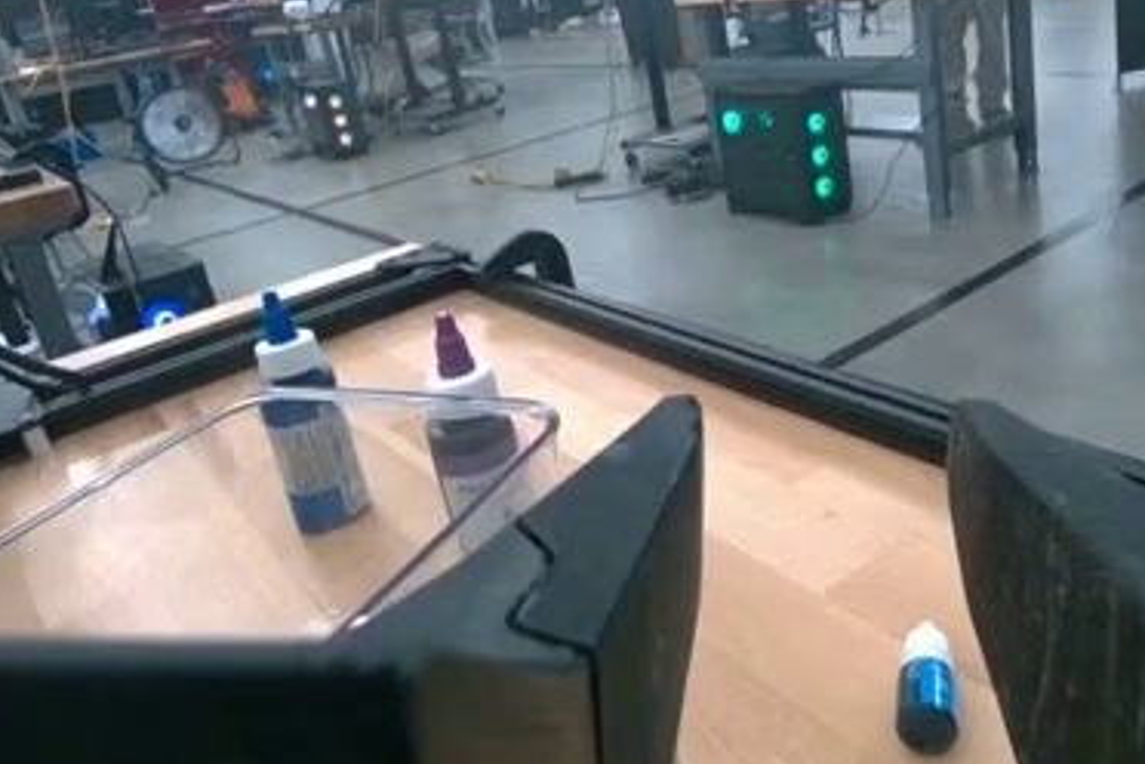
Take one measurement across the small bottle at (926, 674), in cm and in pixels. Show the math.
Actual size ≈ 4.2 cm
Opposite edges: (926, 623), (926, 753)
Size in the image = 753 − 623 = 130 px
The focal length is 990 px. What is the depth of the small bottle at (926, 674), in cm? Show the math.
Distance from the camera = focal length × actual size ÷ size in the image = 990 × 4.2 ÷ 130 = 32.0 cm
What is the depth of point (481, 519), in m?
0.418
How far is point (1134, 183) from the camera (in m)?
3.437
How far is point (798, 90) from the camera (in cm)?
346.1
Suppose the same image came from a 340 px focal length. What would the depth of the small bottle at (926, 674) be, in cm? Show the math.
Distance from the camera = focal length × actual size ÷ size in the image = 340 × 4.2 ÷ 130 = 11.0 cm
